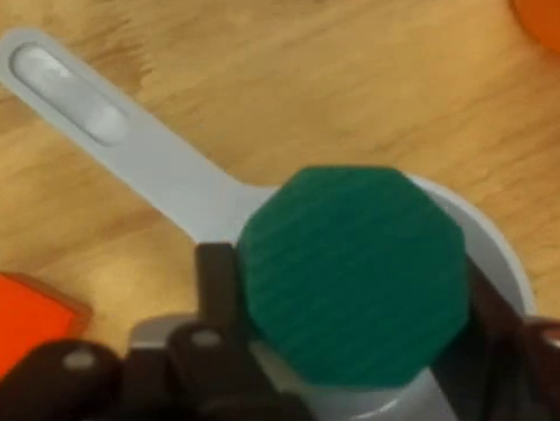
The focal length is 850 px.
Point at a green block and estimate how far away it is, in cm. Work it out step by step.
Position in the image: (352, 278)
Edges: (278, 353), (432, 199)
Apparent span = √((432 − 278)² + (353 − 199)²) = 218 px
Physical span ≈ 4.0 cm
Distance from the camera = focal length × physical span / apparent span = 850 × 4.0 / 218 = 15.6 cm
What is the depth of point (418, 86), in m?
0.283
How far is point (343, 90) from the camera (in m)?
0.284
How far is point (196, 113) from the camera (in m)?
0.286
